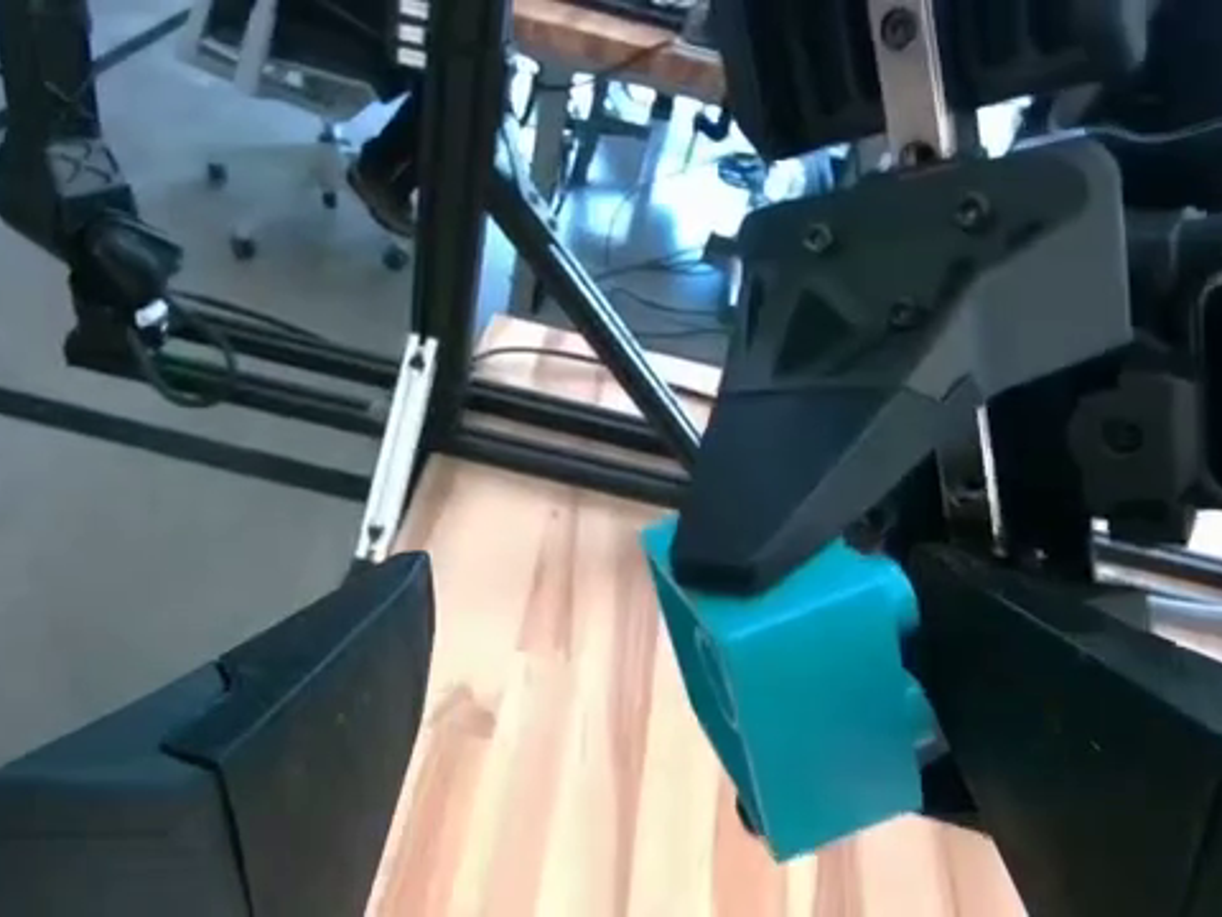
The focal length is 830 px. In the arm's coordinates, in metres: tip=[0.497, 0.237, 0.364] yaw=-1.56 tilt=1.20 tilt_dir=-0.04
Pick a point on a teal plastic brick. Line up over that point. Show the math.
Teal plastic brick: pixel (805, 691)
Where the gripper would land: (693, 596)
Offset right in the picture ≈ 0.008 m
Offset up in the picture ≈ -0.021 m
Picture right, in the arm's axes = (cos(yaw), sin(yaw)) = (cos(-1.56), sin(-1.56)) = (0.011, -1.000)
Picture up, in the arm's axes = (-sin(yaw), cos(yaw)) = (1.000, 0.011)
Move = offset right × picture right + offset up × picture up = 0.008 × (0.011, -1.000) + (-0.021) × (1.000, 0.011) = (-0.021, -0.008) m
New position = tip + move = (0.497, 0.237) + (-0.021, -0.008) = (0.476, 0.229) m
Distance to move = √((-0.021)² + (-0.008)²) = 0.022 m
Lined up before moving (within 0.02 m)? 0.022 ≥ 0.02, so no
